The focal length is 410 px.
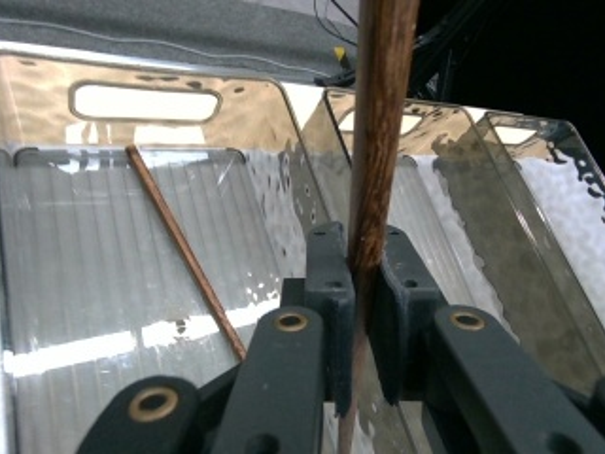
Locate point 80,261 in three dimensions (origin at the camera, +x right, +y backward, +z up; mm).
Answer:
(-127, -238, -20)

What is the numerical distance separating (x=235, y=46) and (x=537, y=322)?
54.07 inches

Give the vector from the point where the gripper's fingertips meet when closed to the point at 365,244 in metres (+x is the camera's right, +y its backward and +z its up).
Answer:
(-0.002, 0.028, 0.003)

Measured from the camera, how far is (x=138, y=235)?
0.853ft

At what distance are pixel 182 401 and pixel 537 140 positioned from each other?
1.700 feet

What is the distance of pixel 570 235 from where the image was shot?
1.482ft

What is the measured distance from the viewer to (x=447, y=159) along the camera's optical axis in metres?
0.41

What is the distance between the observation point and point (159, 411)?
55mm

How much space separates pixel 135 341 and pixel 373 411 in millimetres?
136

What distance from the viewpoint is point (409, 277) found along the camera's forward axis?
8.2 cm

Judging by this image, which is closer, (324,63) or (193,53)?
(193,53)

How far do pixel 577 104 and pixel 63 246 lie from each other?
4.440 ft

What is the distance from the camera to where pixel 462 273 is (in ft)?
1.22

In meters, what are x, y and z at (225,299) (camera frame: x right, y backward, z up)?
(-0.049, -0.264, -0.047)

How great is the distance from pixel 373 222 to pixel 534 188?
48.8cm

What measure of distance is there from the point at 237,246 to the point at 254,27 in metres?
1.43

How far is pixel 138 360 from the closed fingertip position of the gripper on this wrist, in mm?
169

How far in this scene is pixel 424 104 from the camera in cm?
33.4

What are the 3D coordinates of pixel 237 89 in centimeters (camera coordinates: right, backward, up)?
(-4.2, -26.4, 8.8)

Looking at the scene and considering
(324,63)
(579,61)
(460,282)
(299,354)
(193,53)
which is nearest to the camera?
(299,354)

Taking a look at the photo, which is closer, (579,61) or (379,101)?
(379,101)

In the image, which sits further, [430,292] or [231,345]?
[231,345]

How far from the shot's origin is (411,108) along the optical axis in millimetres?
335

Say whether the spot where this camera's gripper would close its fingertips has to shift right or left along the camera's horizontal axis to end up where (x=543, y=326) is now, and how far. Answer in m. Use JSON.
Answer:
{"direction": "right", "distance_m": 0.173}

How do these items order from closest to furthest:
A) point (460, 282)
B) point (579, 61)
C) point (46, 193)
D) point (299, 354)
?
point (299, 354)
point (46, 193)
point (460, 282)
point (579, 61)

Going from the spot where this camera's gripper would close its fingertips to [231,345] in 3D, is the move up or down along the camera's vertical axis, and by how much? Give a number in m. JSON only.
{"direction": "down", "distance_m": 0.066}

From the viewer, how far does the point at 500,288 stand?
13.76 inches
